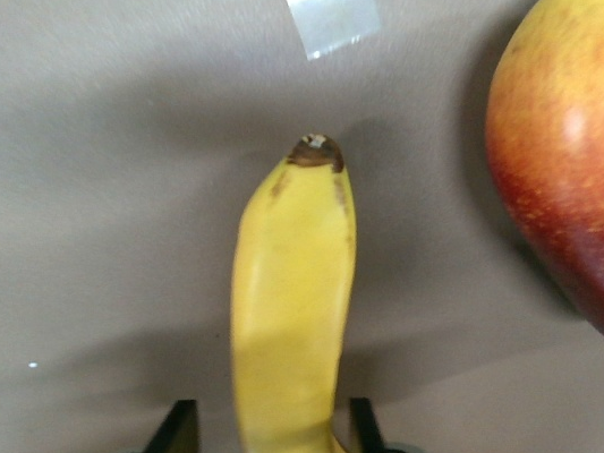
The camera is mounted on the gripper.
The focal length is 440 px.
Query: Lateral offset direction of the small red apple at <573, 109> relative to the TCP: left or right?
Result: right
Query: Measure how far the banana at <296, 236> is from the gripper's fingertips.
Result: ~3.2 in
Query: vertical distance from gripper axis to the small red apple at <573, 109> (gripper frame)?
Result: up 4.0 in
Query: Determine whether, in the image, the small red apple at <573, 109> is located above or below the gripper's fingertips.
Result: above
